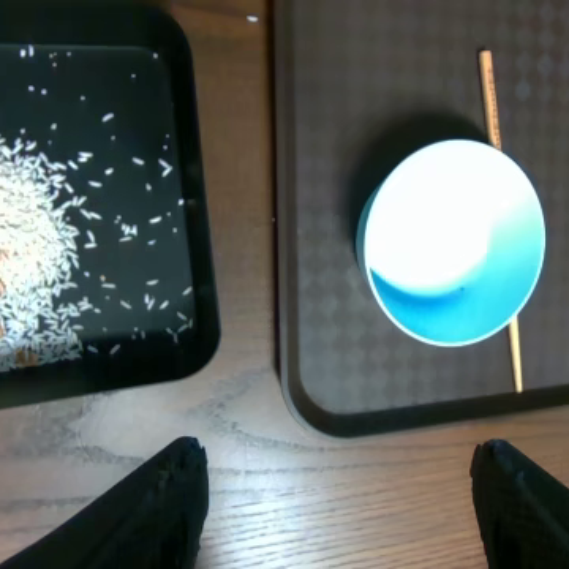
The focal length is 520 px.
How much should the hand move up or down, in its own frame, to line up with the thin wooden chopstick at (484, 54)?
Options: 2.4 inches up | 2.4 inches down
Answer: 2.4 inches up
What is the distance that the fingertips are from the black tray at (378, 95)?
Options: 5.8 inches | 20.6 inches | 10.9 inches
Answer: 10.9 inches
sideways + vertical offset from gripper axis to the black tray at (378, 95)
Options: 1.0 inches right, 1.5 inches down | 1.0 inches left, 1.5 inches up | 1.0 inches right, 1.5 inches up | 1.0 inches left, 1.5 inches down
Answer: 1.0 inches right, 1.5 inches up
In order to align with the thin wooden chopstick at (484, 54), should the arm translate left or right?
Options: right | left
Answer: right
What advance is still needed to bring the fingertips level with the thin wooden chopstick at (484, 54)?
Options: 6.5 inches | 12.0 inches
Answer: 12.0 inches
